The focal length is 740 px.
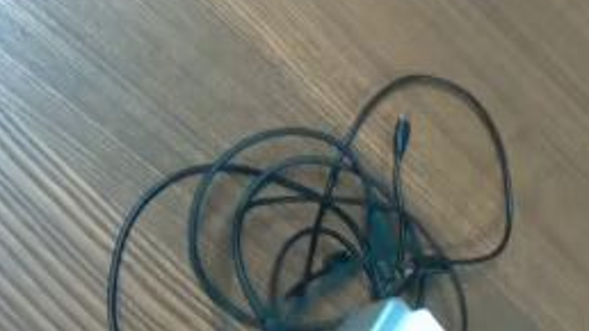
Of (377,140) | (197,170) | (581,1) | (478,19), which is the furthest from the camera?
(581,1)

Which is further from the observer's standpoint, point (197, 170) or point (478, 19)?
point (478, 19)

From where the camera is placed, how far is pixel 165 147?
0.399 metres

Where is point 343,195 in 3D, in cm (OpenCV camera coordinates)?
(3.0, 1.7, 43.0)

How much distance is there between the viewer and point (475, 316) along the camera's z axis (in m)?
0.445

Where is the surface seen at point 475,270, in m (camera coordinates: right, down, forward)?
(0.114, 0.065, 0.452)

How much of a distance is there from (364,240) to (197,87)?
127 millimetres

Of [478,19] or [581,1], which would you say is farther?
[581,1]

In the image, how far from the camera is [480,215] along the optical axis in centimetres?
46.1

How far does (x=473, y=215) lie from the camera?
0.460 m

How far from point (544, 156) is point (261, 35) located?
210 mm

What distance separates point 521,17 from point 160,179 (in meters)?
0.279

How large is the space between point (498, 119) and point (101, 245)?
261 mm

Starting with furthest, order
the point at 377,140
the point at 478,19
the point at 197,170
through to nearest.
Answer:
the point at 478,19
the point at 377,140
the point at 197,170

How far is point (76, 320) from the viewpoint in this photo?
0.367 m

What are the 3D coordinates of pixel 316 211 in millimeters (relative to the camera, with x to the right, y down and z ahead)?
(14, 26, 422)

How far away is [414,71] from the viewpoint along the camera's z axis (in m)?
0.465

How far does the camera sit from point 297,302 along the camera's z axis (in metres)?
0.406

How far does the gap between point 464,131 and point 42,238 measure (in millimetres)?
256

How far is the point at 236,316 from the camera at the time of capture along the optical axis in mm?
393

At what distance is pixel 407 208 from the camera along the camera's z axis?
44.3 cm

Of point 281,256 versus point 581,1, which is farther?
point 581,1

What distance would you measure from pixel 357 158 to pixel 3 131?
0.187m
